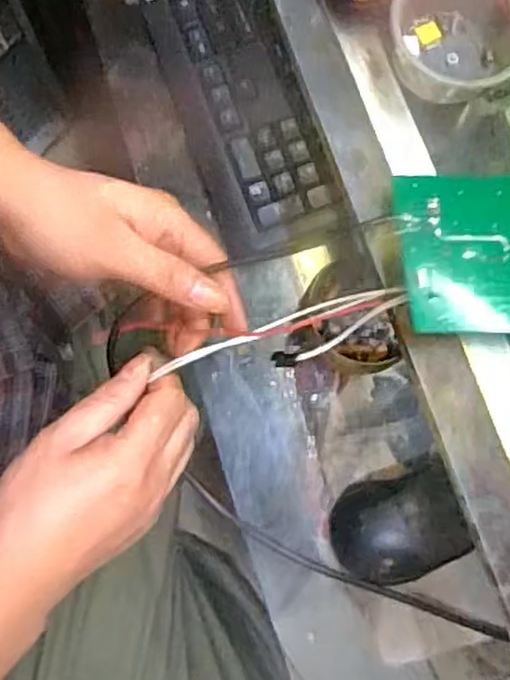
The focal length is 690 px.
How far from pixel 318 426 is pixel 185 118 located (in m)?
0.246

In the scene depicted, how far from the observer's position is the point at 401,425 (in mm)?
498

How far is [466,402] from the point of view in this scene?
38.2cm

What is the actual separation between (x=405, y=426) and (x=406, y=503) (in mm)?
55

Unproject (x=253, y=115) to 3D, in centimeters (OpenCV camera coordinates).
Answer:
(-0.1, -17.0, 50.7)

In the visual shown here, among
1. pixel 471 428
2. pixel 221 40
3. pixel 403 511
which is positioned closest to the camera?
pixel 471 428

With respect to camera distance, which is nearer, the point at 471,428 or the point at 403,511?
the point at 471,428

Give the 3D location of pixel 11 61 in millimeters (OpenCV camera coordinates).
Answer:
(-355, -404, 947)

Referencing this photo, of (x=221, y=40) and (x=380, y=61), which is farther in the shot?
(x=221, y=40)

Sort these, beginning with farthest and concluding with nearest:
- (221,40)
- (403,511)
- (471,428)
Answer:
(221,40) → (403,511) → (471,428)

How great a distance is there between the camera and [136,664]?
56.9 cm

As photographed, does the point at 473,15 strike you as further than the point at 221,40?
No

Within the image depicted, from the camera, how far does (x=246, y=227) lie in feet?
1.632

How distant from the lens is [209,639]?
25.47 inches

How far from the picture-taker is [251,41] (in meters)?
0.517

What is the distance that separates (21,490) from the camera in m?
0.377

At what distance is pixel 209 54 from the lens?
519 mm

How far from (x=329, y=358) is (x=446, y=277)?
0.154m

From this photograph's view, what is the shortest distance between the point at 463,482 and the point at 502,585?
51 millimetres

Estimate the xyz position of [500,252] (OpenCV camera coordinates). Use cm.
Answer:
(12.6, -4.6, 36.2)

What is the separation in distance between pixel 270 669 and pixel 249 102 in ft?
1.630

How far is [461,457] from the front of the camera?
37.8 cm

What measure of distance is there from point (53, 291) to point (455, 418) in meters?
0.315
